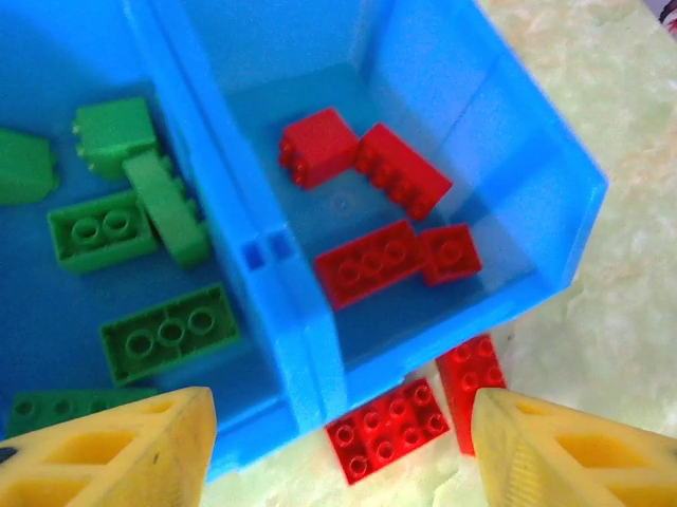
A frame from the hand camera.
depth reading for the blue tray at (306, 370) (cm) ... 15
point (460, 357) vs the tabletop at (624, 317) closest ... point (460, 357)
z offset point (187, 304) from point (490, 428) (cm) ... 14
point (327, 305) depth value (cm) ... 15
closer to viewer point (106, 278) vs point (300, 407) ... point (300, 407)
estimated depth of point (455, 369) (cm) ... 24
